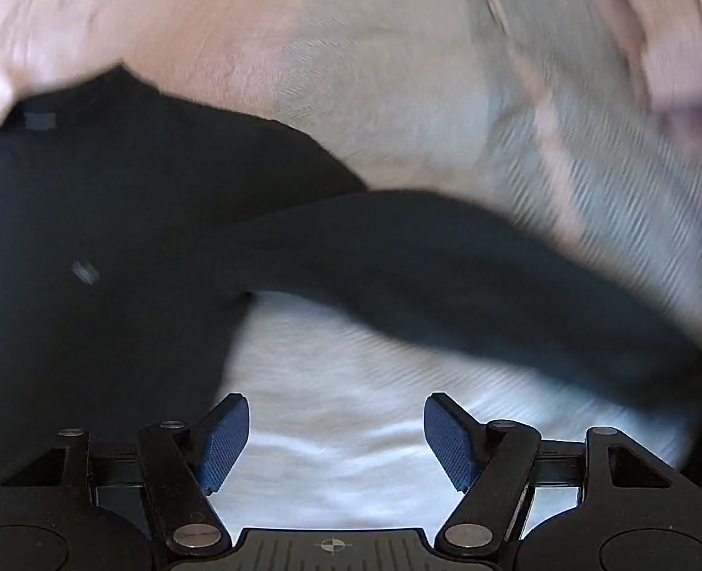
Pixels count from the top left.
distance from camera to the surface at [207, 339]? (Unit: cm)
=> 31.1
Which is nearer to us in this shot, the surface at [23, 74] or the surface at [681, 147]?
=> surface at [681, 147]
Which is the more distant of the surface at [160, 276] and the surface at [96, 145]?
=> surface at [96, 145]
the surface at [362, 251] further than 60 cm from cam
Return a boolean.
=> false
